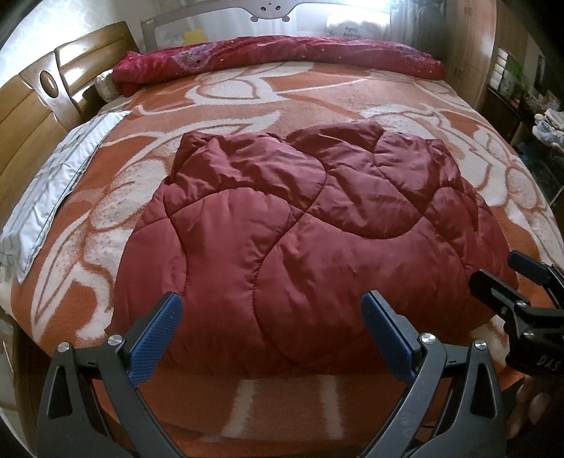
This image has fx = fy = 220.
(1) In three-dimensional space, how far apart are the bed @ (x=353, y=92) and the quilted maroon jacket @ (x=303, y=225)? (Unit: millimeters) Leave out the unit.
Solution: 609
(2) For the quilted maroon jacket @ (x=303, y=225) and the spot at pixel (x=120, y=117), whose distance to the camera is larger?
Solution: spot at pixel (x=120, y=117)
(3) Of the two, the spot at pixel (x=219, y=379) and the spot at pixel (x=106, y=241), which is closest to the camera?
Solution: spot at pixel (x=219, y=379)
(4) How far away does the bed @ (x=353, y=92) sit from the point where this was shot? (Unit: millimeters) Leave out the unit.
Solution: 550
(5) Of the spot at pixel (x=295, y=342) and the spot at pixel (x=179, y=284), which has the smaller depth?
Solution: spot at pixel (x=295, y=342)
